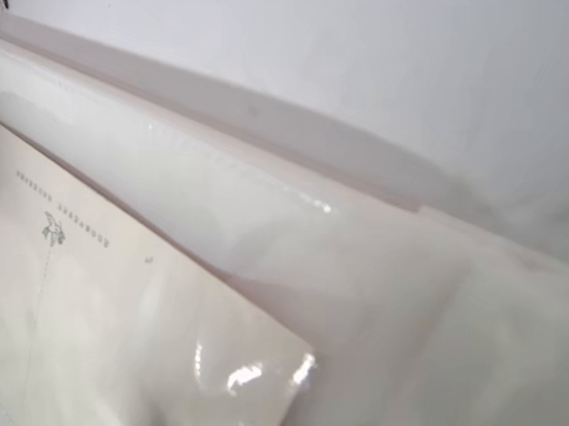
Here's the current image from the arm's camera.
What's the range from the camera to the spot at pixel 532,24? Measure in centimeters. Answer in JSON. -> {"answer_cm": 7.9}
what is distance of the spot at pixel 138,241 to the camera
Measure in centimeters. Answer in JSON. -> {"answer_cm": 10.2}
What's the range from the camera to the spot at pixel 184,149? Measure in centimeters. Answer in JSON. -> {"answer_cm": 9.8}
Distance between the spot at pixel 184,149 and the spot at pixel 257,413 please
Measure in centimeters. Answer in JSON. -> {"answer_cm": 5.7}
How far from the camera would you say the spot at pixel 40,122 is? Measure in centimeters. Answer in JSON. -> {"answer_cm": 11.9}
